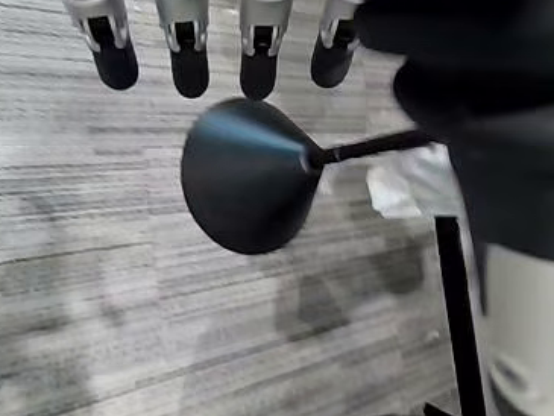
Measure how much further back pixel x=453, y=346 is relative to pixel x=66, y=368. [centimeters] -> 44
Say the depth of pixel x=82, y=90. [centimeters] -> 62
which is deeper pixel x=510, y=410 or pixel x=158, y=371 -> pixel x=158, y=371
